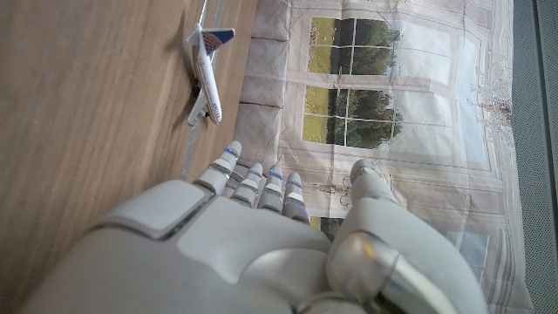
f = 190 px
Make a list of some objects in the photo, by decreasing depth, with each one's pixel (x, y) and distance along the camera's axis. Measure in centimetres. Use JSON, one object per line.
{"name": "printed window backdrop cloth", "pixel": [418, 90], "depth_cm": 54.2}
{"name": "white toy airplane", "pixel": [205, 42], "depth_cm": 18.1}

